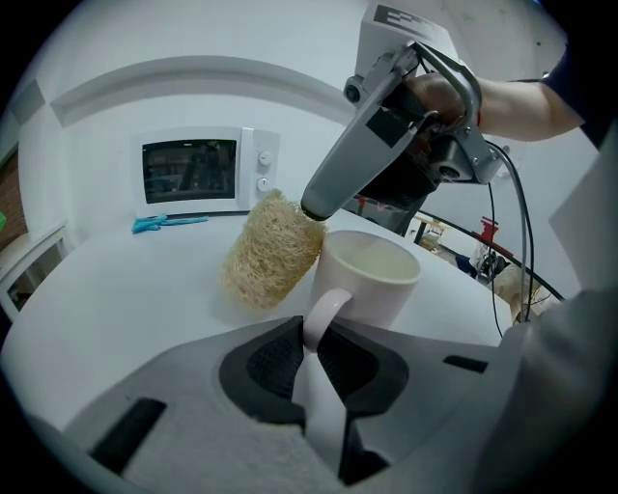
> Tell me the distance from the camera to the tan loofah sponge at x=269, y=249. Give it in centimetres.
10.0 cm.
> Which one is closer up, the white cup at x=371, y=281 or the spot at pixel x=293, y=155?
The white cup at x=371, y=281.
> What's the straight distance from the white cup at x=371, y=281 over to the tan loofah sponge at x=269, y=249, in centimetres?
7.4 cm.
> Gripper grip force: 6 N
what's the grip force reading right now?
The grip force reads 6 N.
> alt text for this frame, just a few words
Two grippers handling a mug and loofah
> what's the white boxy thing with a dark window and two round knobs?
It's a microwave oven.
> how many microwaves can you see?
There is one microwave.
